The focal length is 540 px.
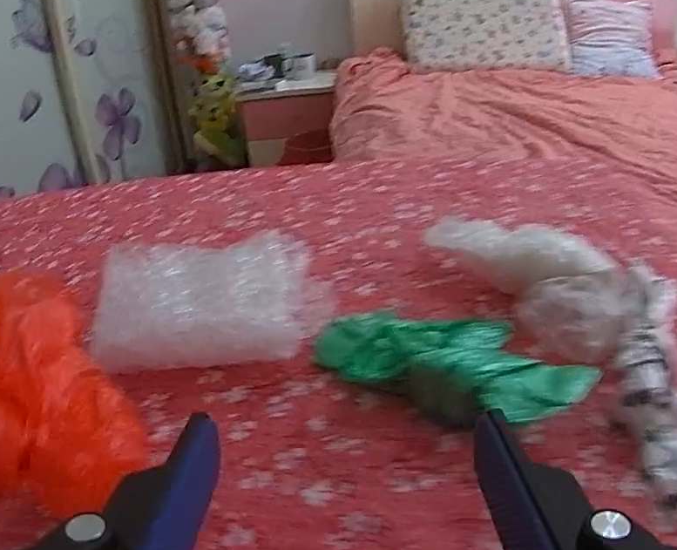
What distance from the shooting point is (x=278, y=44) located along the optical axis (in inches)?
88.98

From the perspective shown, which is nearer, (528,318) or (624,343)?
(624,343)

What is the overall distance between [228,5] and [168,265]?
225.7 centimetres

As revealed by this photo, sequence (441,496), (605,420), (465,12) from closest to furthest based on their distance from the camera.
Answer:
(441,496)
(605,420)
(465,12)

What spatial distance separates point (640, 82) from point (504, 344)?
2.038 metres

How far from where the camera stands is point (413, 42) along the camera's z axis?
6.375ft

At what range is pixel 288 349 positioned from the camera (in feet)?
0.835

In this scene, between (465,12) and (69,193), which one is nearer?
(69,193)

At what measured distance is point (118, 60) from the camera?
1858 mm

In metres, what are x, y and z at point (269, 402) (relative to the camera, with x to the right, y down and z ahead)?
(-0.033, 0.060, 0.250)

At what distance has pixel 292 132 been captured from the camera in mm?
2086

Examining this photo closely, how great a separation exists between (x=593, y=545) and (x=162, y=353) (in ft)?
0.734

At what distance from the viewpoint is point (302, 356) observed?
275 mm

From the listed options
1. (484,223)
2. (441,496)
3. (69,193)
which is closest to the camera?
(441,496)

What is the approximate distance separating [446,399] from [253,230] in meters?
0.228

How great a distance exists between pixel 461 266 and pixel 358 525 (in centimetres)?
19.1

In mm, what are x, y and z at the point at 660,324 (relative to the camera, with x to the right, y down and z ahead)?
(159, 23, 230)

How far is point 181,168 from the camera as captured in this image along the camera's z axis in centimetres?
250.4

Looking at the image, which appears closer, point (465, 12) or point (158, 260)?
point (158, 260)

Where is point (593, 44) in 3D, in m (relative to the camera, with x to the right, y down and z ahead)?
(1.053, -0.966, 1.904)

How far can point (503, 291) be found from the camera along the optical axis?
0.298 meters

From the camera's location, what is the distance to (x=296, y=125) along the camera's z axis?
6.774ft

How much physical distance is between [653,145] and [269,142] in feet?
4.712
